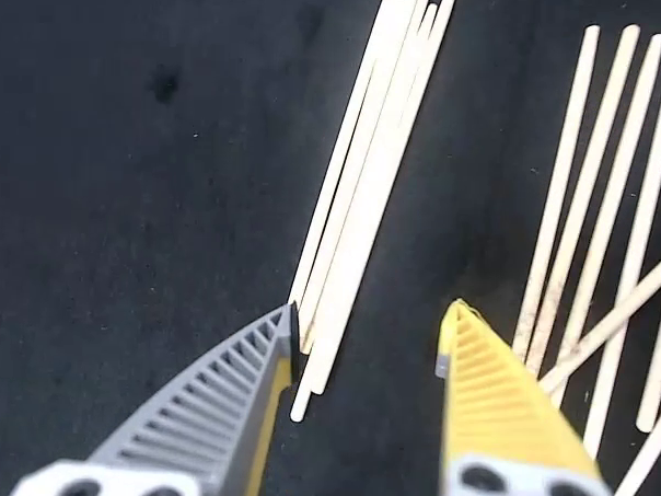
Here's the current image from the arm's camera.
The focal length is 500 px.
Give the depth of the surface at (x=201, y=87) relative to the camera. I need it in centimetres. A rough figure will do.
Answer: 23
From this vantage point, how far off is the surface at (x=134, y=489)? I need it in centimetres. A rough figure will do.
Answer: 7
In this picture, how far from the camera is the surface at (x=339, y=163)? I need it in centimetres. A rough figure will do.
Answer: 22
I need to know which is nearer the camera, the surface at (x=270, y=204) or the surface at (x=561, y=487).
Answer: surface at (x=561, y=487)
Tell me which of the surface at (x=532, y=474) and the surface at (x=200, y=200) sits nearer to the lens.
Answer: surface at (x=532, y=474)
